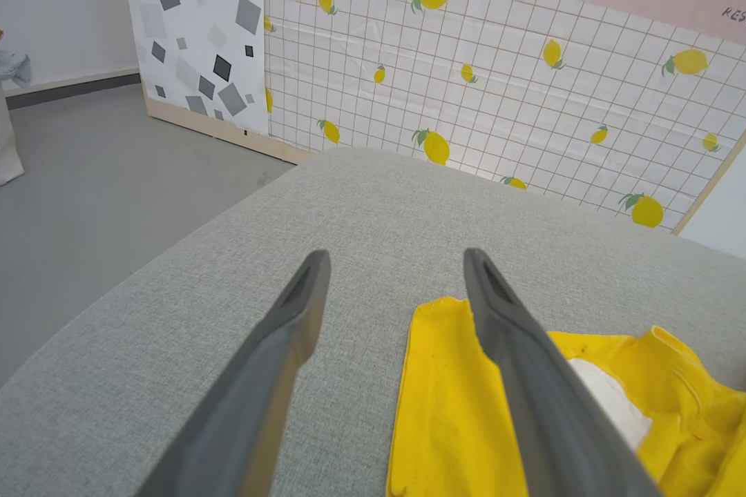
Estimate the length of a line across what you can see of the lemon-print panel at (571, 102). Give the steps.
Physical span ≈ 120.8 cm
Edge pixels: (266, 35), (738, 139)
Apparent span = √((738 − 266)² + (139 − 35)²) = 483 px
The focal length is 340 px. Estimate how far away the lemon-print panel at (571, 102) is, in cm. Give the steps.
Depth = focal length × physical span / apparent span = 340 × 120.8 / 483 = 85.0 cm
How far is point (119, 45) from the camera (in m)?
1.36
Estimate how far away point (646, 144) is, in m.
0.79
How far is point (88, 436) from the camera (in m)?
0.17
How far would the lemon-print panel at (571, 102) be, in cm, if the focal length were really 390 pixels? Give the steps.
Depth = focal length × physical span / apparent span = 390 × 120.8 / 483 = 97.5 cm
